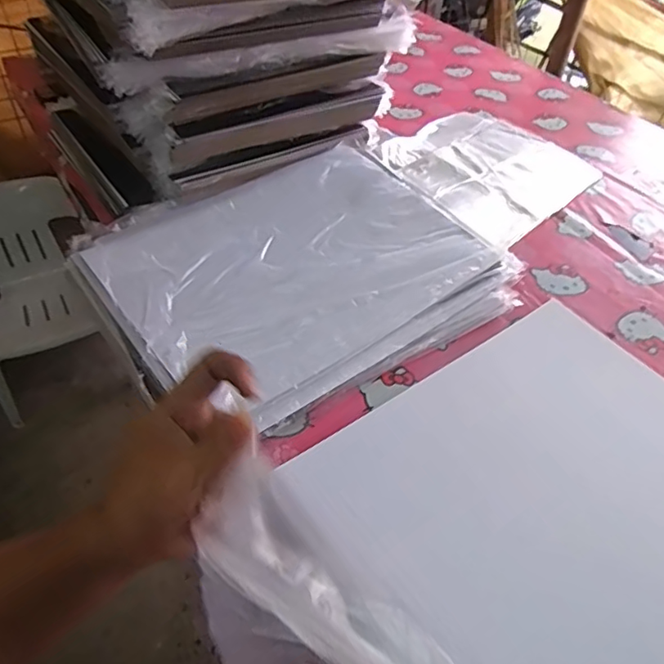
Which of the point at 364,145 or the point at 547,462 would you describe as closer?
the point at 547,462

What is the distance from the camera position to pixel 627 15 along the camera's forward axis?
195.4 centimetres

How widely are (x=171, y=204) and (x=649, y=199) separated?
898 mm

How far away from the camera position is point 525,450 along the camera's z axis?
66.5 cm

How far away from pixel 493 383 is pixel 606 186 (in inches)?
24.19

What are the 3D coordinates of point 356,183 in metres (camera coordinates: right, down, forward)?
(0.042, -0.256, 0.951)

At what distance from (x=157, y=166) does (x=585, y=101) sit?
1.050 metres

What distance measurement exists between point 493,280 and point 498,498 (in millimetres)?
324

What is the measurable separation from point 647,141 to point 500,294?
71.2 centimetres

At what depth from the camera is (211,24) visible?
73.2 cm

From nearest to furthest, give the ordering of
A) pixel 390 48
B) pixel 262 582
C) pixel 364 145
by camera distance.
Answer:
pixel 262 582
pixel 390 48
pixel 364 145

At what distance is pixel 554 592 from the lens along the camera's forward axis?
0.561 m

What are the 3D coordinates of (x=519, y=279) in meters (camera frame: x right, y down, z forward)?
(0.284, -0.080, 0.836)

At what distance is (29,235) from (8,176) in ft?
0.705

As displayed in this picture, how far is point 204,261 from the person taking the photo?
0.819 metres

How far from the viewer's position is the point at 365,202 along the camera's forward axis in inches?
36.20

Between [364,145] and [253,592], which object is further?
[364,145]

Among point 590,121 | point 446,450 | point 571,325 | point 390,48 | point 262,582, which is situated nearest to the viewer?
point 262,582

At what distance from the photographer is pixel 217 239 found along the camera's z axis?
848 mm

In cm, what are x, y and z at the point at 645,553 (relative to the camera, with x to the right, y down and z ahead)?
(33.0, 23.3, 58.1)

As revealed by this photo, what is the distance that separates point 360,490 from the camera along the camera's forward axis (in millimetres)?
620

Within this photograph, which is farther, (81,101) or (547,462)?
(81,101)

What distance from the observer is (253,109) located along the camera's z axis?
2.887ft
